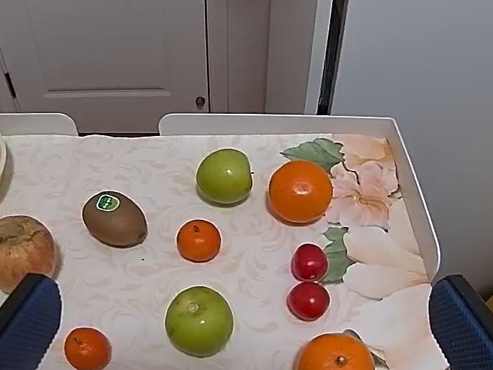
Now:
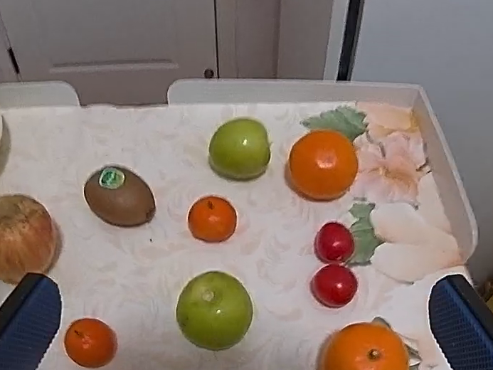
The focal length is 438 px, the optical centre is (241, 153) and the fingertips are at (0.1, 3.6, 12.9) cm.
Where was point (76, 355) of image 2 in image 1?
[74, 360]
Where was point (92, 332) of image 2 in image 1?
[90, 340]
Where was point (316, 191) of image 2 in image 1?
[293, 215]
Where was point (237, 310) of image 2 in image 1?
[219, 321]
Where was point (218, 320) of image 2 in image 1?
[201, 329]
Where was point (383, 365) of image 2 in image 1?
out of view
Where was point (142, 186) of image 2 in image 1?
[135, 210]
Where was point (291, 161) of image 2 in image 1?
[270, 188]
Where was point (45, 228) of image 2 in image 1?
[47, 247]
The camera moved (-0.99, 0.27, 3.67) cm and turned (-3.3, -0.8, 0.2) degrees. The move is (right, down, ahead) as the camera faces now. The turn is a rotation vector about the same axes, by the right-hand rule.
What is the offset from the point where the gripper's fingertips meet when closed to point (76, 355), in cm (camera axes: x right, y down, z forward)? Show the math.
Same point in image 1: (74, 360)
Lens distortion: too large to triangulate
Depth ≈ 26.2 cm
Right of the camera ≈ -11.3 cm
Down from the camera ≈ 13.8 cm
Offset = (right, down, depth) − fingertips = (-11.3, 13.8, 26.2) − (0.1, 3.6, 12.9) = (-11.4, 10.2, 13.3) cm
Between the fingers? no
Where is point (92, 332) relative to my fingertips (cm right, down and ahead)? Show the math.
Same point in image 1: (90, 340)
Lens distortion: too large to triangulate
Depth ≈ 26.9 cm
Right of the camera ≈ -10.2 cm
Down from the camera ≈ 12.2 cm
Offset = (right, down, depth) − fingertips = (-10.2, 12.2, 26.9) − (0.1, 3.6, 12.9) = (-10.3, 8.6, 14.0) cm
Between the fingers? no
